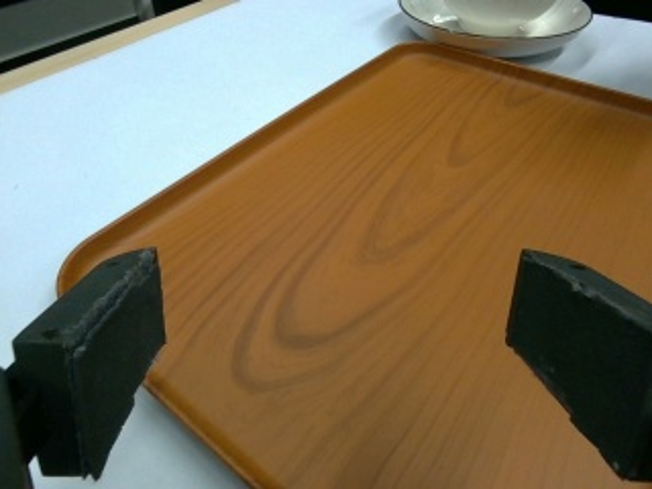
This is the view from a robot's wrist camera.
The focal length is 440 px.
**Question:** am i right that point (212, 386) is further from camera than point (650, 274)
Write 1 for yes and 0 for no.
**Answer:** 0

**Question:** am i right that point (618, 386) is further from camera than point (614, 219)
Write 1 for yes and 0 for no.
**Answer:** 0

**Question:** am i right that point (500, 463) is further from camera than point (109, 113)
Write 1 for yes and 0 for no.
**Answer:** 0

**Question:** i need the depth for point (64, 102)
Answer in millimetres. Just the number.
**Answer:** 358

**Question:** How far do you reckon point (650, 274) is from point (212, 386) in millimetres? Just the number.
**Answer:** 228

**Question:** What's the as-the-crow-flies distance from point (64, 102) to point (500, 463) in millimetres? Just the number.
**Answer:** 398

